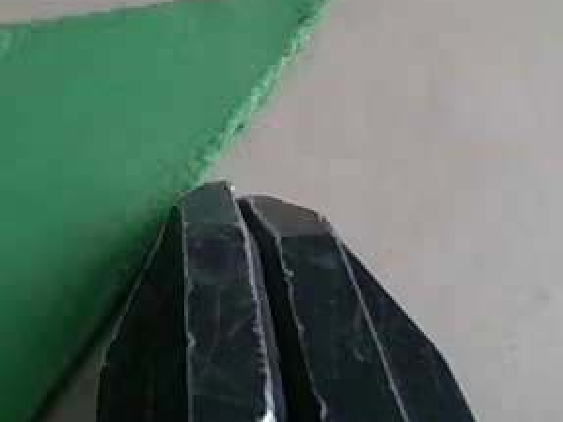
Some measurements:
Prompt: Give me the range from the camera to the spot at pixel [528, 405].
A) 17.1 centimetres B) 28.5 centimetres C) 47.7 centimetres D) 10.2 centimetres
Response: D) 10.2 centimetres

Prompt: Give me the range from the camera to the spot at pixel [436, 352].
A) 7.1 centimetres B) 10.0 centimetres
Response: A) 7.1 centimetres

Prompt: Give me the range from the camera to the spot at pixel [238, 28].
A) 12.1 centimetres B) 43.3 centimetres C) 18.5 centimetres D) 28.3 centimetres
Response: A) 12.1 centimetres

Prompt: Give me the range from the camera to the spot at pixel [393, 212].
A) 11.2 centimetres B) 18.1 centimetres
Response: A) 11.2 centimetres

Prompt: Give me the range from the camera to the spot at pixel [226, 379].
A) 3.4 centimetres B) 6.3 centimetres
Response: B) 6.3 centimetres

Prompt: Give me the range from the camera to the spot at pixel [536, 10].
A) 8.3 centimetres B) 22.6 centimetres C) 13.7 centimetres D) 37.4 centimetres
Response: C) 13.7 centimetres

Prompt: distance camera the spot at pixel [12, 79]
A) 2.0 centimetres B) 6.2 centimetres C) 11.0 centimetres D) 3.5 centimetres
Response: C) 11.0 centimetres

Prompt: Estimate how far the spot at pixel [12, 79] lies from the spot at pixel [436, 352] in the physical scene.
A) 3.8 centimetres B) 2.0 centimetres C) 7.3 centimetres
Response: C) 7.3 centimetres

